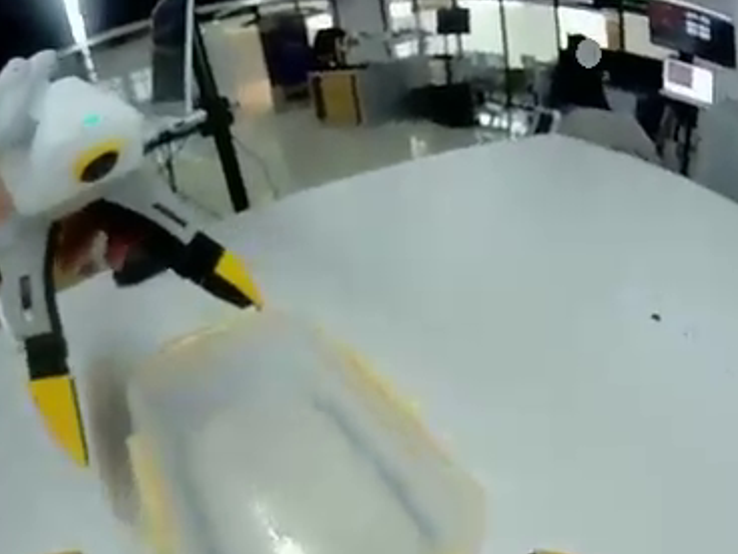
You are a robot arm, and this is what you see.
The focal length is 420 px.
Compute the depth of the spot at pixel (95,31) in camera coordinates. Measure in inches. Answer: 149.7 inches
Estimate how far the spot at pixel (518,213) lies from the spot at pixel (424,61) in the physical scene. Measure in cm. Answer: 477.8 centimetres
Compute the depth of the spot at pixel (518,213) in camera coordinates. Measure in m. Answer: 0.529 metres
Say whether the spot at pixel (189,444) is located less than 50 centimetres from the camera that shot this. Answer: Yes
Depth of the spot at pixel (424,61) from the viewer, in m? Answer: 4.570 metres
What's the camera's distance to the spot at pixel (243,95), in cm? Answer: 522.0 centimetres
